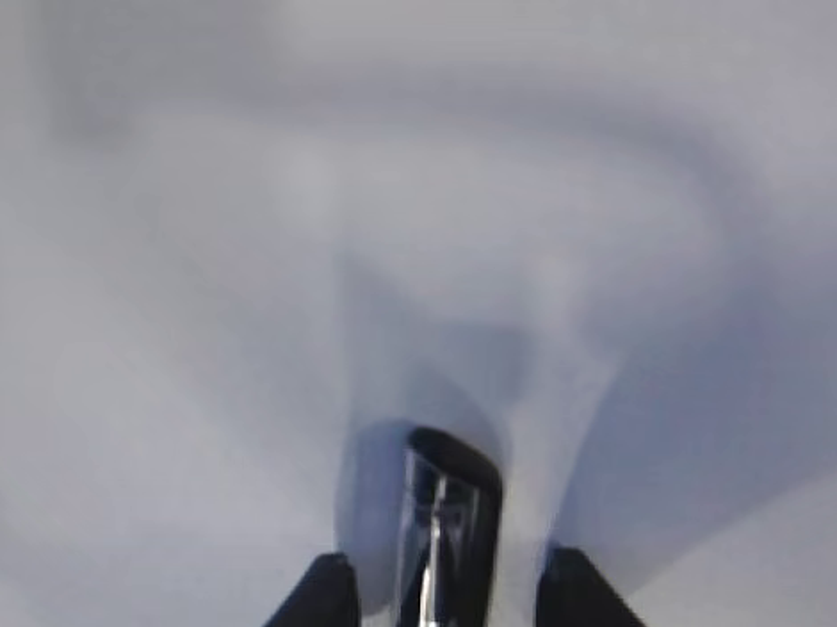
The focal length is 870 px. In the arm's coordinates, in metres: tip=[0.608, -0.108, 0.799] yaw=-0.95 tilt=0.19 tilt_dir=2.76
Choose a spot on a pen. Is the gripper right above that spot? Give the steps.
Pen: at (431, 626)
Going straight down, the gripper lands at: (439, 577)
Error right in the picture ≈ 0.000 m
Error up in the picture ≈ -0.001 m
Picture right, in the arm's axes = (cos(yaw), sin(yaw)) = (cos(-0.95), sin(-0.95)) = (0.582, -0.813)
Picture up, in the arm's axes = (-sin(yaw), cos(yaw)) = (0.813, 0.582)
Move = error right × picture right + error up × picture up = 0.000 × (0.582, -0.813) + (-0.001) × (0.813, 0.582) = (-0.001, -0.001) m
Target = tip + move = (0.608, -0.108) + (-0.001, -0.001) = (0.607, -0.109) m
Length of the move = √((-0.001)² + (-0.001)²) = 0.001 m
Lined up (within 0.02 m)? 0.001 < 0.02, so yes
